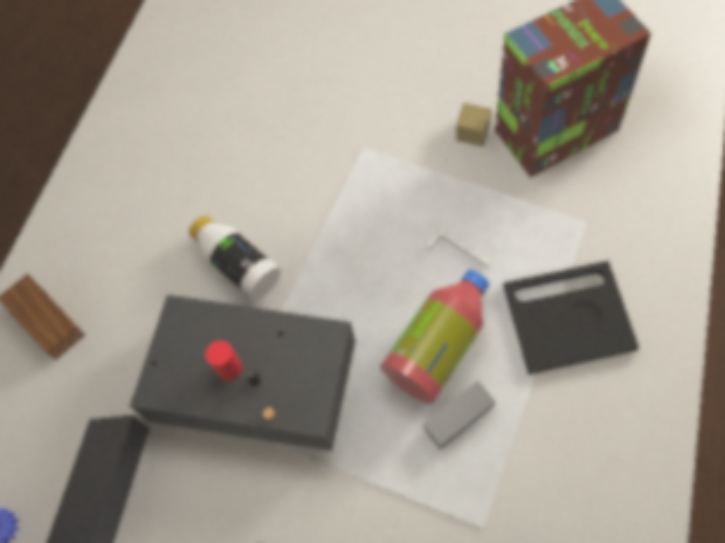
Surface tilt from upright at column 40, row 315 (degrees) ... 89
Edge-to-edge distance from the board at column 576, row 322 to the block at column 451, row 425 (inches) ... 2.0
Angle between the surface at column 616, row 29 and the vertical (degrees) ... 90
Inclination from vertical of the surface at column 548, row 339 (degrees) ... 90
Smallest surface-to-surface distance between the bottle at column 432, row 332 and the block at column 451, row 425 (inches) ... 0.4
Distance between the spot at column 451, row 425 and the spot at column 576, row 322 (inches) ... 7.1
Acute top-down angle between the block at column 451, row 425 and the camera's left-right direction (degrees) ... 36
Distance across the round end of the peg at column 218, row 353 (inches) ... 0.9
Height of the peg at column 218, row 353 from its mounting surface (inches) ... 1.9
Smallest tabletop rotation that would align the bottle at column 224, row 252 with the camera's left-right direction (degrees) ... 43
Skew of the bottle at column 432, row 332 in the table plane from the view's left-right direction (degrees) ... 55
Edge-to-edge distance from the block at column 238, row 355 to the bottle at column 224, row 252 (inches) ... 0.9
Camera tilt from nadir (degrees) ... 24
